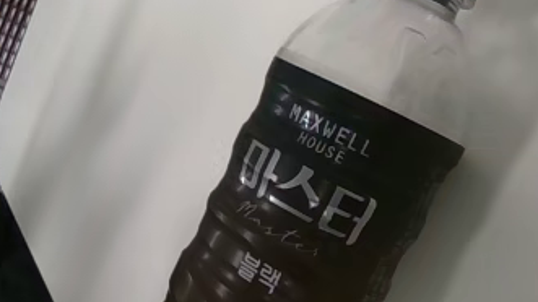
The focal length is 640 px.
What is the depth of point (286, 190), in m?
0.190
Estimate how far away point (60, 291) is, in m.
0.494
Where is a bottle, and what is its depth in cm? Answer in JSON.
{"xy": [350, 137], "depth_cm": 18.4}
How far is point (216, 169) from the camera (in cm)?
35.3
